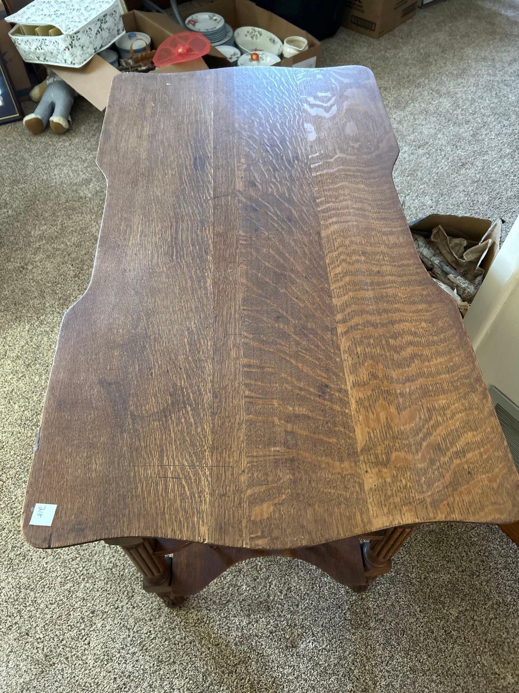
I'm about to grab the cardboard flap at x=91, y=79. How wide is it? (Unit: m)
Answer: 0.24 m.
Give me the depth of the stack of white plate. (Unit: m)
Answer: 3.01 m.
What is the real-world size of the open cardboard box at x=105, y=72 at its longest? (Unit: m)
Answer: 0.52 m.
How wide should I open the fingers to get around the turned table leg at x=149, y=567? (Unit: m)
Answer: 0.08 m.
